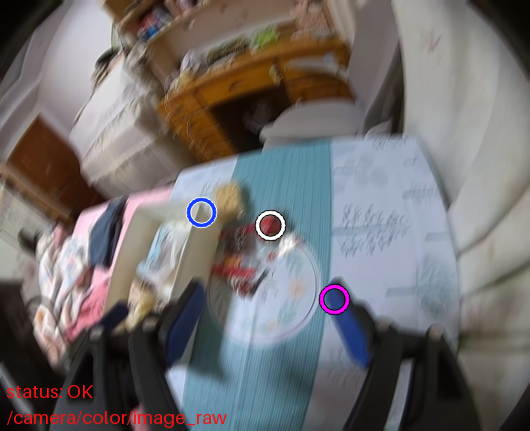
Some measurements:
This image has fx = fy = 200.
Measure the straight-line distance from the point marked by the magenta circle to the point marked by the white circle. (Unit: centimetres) 23 centimetres.
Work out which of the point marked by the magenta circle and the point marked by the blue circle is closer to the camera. The point marked by the magenta circle.
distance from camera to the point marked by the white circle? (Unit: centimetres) 33 centimetres.
